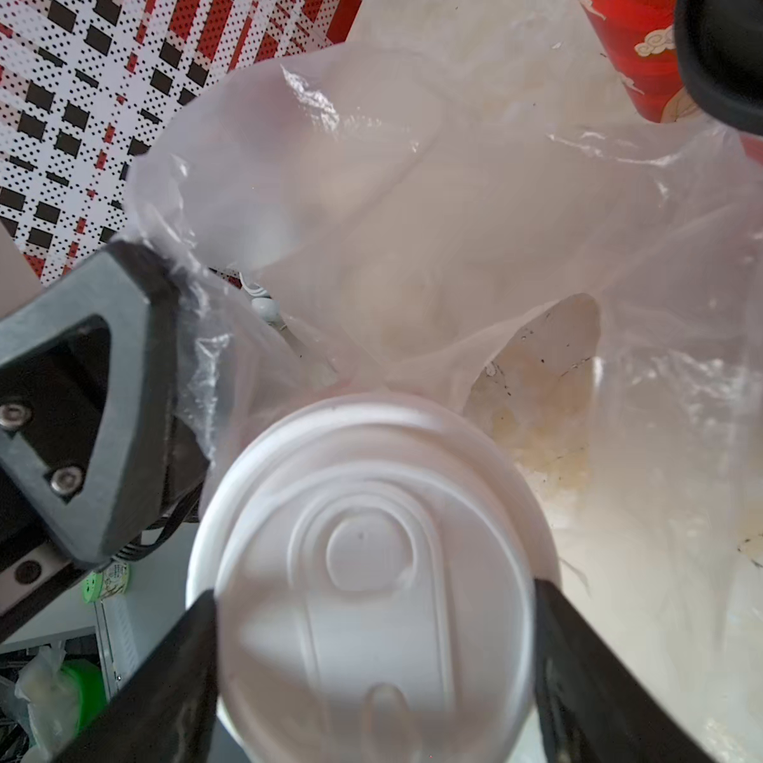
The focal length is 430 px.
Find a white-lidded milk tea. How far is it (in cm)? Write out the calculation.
Pixel: (372, 596)
Opposite edges: (189, 578), (534, 578)
Span in pixels = 534 − 189 = 345 px
Physical span ≈ 7.5 cm
Depth = focal length × physical span ÷ span in pixels = 430 × 7.5 ÷ 345 = 9.3 cm
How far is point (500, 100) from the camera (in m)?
0.377
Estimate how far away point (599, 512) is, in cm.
27.0
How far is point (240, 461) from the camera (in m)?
0.100
